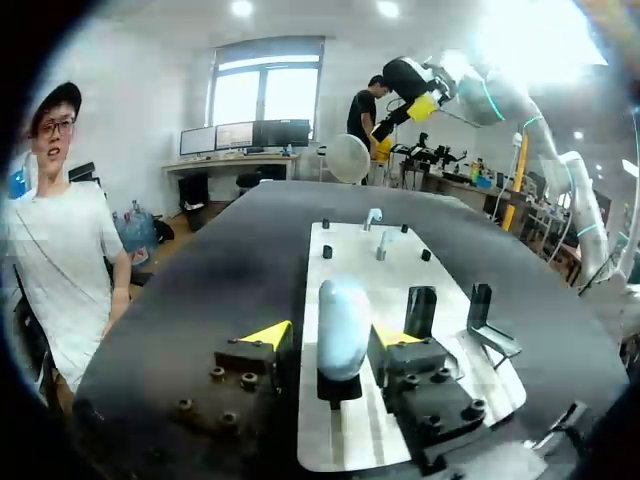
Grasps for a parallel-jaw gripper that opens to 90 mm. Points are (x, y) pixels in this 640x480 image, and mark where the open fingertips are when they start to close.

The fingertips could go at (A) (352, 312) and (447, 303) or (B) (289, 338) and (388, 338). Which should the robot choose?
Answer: B

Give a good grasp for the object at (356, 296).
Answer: [[293, 350], [386, 350]]

